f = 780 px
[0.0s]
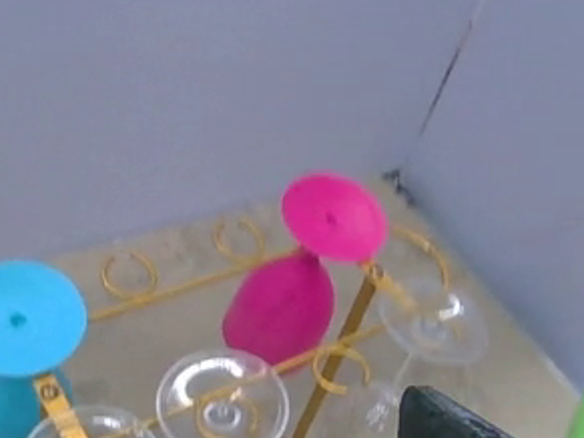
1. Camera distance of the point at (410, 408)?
About 14.2 centimetres
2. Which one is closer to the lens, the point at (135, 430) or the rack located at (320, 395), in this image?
The point at (135, 430)
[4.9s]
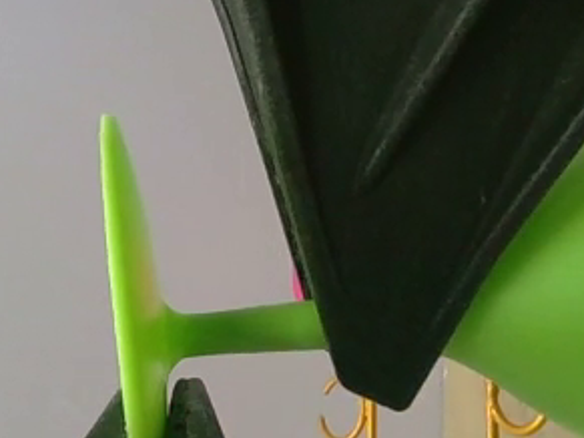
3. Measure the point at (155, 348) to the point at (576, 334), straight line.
About 6.5 centimetres
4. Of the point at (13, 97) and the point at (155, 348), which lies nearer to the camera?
The point at (155, 348)
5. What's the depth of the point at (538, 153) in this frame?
About 11.9 centimetres
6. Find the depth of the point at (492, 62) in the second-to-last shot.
About 101.1 centimetres
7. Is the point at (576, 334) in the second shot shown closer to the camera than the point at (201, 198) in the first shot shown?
Yes
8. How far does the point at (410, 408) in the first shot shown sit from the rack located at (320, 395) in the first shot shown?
About 48.4 centimetres
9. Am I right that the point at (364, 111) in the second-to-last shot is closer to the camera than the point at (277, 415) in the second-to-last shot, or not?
No
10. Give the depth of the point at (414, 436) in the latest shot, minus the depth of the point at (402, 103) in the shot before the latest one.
-30.8 centimetres
